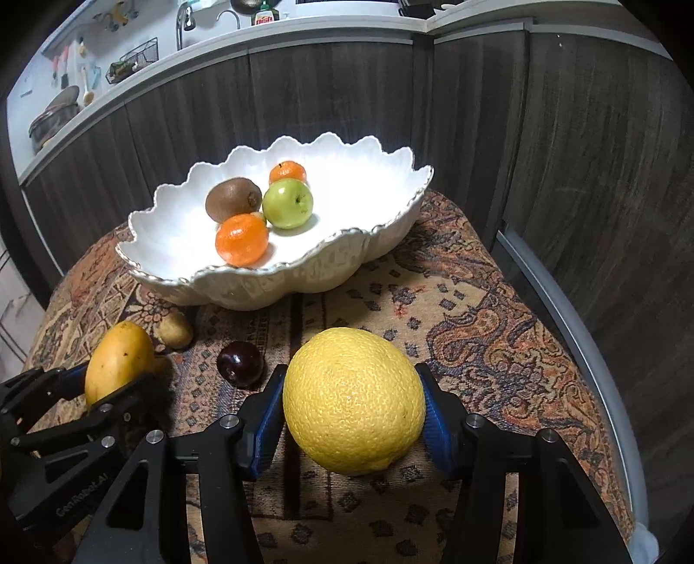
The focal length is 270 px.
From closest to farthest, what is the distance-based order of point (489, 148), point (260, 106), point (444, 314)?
point (444, 314)
point (489, 148)
point (260, 106)

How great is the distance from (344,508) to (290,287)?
0.393 feet

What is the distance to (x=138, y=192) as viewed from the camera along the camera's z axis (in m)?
0.605

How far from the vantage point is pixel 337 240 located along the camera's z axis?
4.82 inches

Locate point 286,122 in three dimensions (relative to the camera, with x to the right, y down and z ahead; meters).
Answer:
(-0.163, -0.442, 0.554)

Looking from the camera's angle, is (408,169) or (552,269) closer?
(408,169)

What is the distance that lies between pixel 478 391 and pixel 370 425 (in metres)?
0.090

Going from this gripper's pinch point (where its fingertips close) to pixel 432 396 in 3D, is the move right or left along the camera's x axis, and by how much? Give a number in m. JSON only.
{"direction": "right", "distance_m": 0.028}

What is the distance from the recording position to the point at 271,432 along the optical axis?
80mm

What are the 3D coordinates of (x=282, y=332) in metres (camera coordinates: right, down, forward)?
(-0.046, 0.022, 0.175)

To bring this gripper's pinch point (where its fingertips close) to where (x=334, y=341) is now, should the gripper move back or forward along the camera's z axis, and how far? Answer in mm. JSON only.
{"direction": "back", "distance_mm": 34}

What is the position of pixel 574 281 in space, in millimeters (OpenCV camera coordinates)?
(256, -20, 226)

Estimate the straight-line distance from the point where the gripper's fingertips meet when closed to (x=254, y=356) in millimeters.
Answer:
57

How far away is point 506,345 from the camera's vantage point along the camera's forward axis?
0.502 ft

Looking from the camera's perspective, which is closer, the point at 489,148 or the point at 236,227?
the point at 236,227

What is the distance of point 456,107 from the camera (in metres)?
0.406

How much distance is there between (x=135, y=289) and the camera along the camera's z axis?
8.36 inches

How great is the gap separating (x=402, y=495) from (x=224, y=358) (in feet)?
0.391

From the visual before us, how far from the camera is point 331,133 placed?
295mm

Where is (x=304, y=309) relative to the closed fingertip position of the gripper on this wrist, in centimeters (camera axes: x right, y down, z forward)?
(-3.4, -2.9, 5.8)

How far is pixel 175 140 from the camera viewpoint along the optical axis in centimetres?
52.3

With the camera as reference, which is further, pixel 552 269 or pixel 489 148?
pixel 489 148

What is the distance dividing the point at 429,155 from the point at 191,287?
0.681 meters

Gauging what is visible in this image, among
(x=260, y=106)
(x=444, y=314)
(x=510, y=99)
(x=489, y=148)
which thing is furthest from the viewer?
(x=260, y=106)

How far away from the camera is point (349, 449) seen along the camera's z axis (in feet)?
0.238

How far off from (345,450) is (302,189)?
0.215 meters

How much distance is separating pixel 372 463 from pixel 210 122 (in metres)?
0.772
